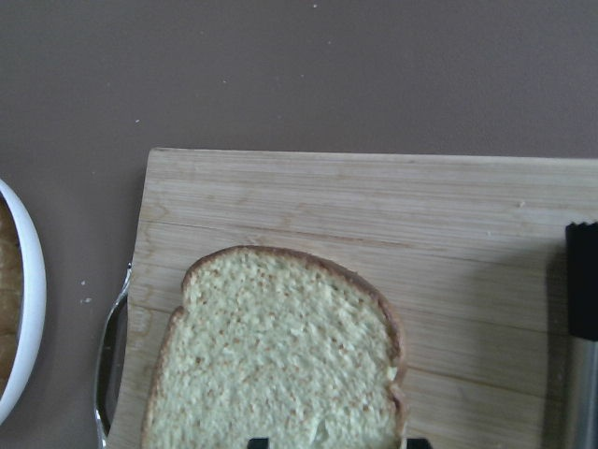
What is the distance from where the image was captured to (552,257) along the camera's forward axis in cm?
15.8

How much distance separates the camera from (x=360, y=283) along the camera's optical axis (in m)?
0.159

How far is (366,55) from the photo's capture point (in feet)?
0.704

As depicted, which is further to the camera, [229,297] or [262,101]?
[262,101]

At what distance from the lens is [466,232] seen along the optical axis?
171 millimetres

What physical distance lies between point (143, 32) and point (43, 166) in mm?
115

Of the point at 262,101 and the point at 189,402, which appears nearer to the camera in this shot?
the point at 189,402

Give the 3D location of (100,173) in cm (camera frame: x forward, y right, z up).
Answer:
(27.5, -12.7, 3.2)

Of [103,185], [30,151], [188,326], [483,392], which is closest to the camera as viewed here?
[483,392]

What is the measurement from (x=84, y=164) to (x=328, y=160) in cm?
17.5

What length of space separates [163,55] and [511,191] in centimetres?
21.4

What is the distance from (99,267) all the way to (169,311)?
75 mm

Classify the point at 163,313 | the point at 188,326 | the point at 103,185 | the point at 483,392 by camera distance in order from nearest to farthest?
the point at 483,392 < the point at 188,326 < the point at 163,313 < the point at 103,185

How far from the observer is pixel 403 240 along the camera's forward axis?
0.180 meters

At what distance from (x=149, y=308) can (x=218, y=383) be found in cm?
7.3

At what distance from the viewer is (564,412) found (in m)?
0.141

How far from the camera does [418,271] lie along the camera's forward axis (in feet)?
0.576

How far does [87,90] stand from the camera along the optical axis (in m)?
0.288

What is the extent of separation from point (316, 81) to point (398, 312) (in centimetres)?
12.4

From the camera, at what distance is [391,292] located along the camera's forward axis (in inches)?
7.01

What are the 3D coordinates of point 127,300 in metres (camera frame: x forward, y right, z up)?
(0.232, -0.093, -0.042)

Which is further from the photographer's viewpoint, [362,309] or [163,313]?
[163,313]

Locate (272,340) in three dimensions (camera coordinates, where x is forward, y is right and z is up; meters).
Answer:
(0.165, -0.011, -0.045)
